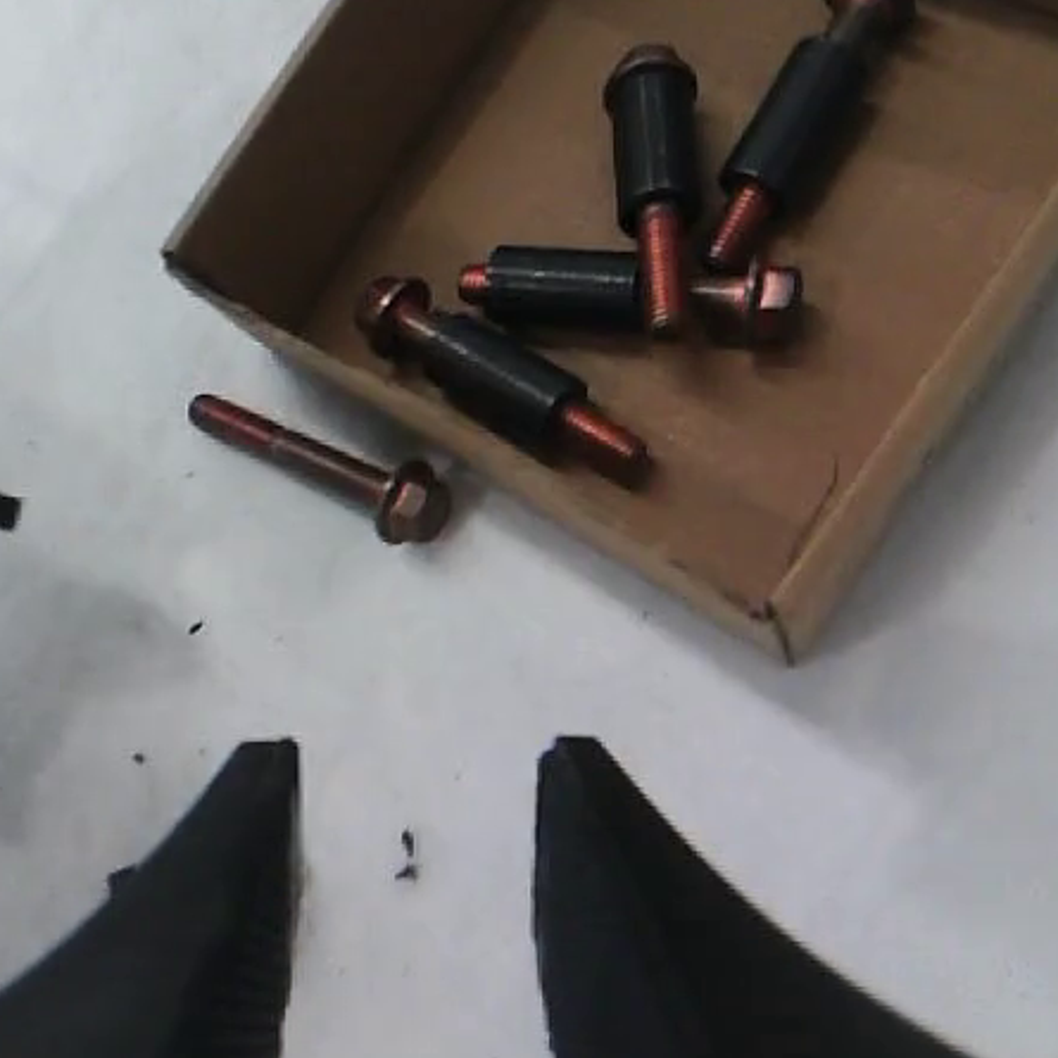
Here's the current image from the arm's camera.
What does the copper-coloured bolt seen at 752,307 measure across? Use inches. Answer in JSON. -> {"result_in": 0.8}
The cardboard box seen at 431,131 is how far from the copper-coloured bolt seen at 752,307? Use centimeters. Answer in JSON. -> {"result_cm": 9.6}
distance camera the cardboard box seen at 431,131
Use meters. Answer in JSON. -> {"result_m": 0.287}
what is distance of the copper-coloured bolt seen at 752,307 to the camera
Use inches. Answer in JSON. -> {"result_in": 9.4}
